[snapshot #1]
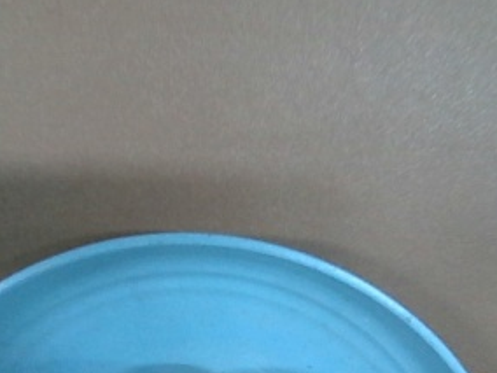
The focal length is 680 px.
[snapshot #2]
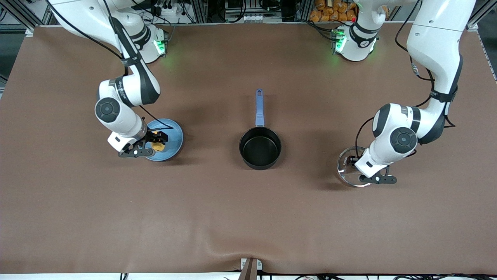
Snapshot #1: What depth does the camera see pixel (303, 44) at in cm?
about 20.1 centimeters
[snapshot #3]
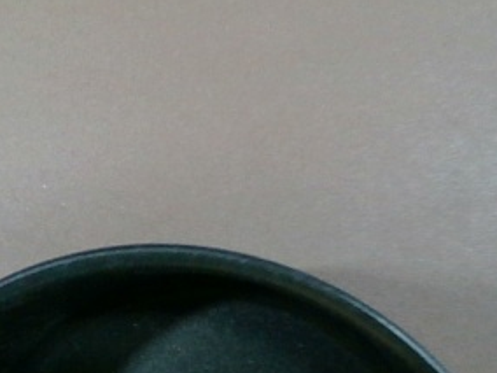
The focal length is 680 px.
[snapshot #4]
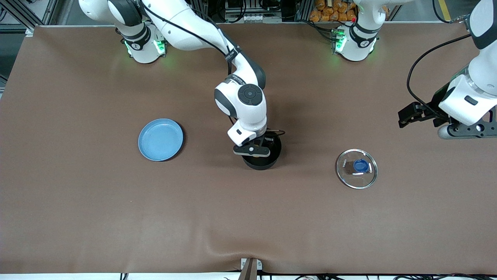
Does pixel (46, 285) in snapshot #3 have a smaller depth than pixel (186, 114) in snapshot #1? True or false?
true
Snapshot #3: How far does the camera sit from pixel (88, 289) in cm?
about 17.9 centimeters
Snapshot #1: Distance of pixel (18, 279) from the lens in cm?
about 17.8 centimeters
